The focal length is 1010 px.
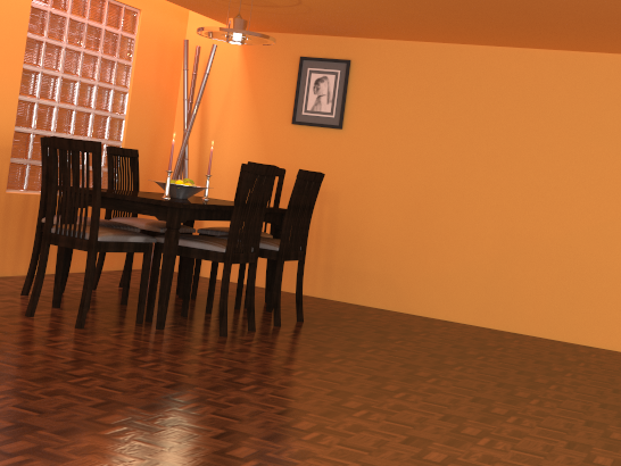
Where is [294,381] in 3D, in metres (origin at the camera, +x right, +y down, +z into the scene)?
(-0.06, 0.55, 3.81)

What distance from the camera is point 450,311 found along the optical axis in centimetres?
627

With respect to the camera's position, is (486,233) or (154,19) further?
(154,19)

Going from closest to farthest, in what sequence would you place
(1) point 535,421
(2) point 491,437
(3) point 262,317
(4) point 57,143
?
1. (2) point 491,437
2. (1) point 535,421
3. (4) point 57,143
4. (3) point 262,317

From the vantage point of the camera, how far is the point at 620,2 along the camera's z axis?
4471mm

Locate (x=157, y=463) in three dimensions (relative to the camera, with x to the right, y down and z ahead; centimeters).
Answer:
(-38, 57, 257)

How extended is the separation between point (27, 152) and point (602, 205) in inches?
131

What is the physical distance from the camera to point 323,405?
348cm

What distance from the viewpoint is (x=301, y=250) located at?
5.37 meters

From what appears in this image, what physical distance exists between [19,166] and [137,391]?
271 cm

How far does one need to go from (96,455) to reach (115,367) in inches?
42.4

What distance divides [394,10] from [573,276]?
6.29 ft

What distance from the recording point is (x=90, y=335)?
418cm

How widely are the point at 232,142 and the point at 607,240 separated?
2.54 meters

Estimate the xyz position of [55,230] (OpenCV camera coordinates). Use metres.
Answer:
(-1.12, -0.01, 4.43)

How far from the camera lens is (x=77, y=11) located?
591cm

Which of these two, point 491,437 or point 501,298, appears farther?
point 501,298

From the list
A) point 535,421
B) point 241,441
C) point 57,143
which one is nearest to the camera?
point 241,441

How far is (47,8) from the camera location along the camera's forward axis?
5649 mm

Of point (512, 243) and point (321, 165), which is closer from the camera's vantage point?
point (512, 243)

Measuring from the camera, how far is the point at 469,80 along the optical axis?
6226mm

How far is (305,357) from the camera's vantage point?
4347 mm

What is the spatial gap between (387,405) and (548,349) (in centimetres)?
223
